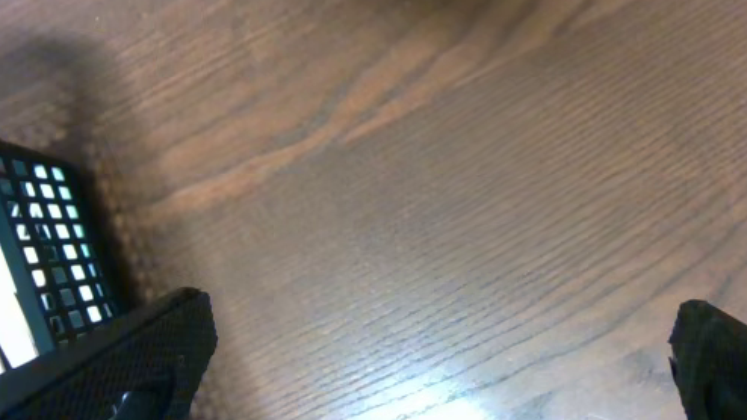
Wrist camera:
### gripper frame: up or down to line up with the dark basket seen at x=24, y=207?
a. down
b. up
a.

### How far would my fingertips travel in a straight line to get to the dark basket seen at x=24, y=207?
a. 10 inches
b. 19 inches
a.

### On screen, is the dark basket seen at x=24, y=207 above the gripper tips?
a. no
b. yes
b.

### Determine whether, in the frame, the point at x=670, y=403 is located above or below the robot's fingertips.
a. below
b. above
a.

